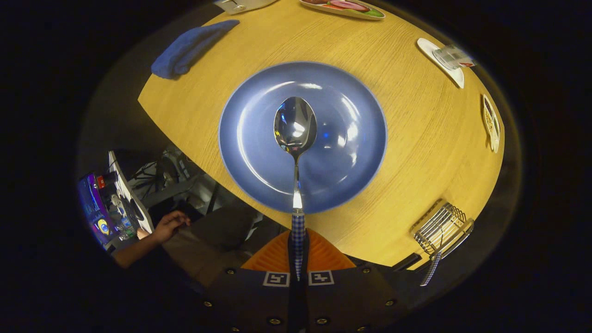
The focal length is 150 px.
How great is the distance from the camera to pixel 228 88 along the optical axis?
184 millimetres

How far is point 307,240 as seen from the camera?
118mm

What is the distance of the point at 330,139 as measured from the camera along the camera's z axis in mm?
184

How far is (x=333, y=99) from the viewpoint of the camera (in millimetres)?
166

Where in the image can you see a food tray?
(345, 7)

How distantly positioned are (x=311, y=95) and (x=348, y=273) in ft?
0.675

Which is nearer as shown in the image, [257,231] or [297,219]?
[297,219]

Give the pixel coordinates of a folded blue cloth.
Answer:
(192, 46)

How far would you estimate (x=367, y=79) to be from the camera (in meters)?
0.158

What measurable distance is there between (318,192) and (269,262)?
0.129 m

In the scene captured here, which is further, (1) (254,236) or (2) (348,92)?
(1) (254,236)

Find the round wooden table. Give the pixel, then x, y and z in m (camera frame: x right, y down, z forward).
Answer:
(416, 138), at (0.174, -0.057, 0.172)

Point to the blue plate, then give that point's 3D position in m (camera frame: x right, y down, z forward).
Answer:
(356, 171), at (0.073, -0.002, 0.185)

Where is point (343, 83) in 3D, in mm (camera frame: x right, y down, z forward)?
(54, -125, 150)

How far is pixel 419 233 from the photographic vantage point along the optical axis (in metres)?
0.188

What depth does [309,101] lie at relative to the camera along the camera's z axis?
17.1 cm

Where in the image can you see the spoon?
(295, 134)

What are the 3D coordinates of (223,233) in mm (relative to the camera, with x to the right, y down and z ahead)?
(-206, 187, 340)

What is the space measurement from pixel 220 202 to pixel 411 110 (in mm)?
1260

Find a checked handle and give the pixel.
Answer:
(432,270)

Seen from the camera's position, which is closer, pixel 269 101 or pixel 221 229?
pixel 269 101

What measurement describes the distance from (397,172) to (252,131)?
0.217 m

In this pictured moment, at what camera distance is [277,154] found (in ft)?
0.647
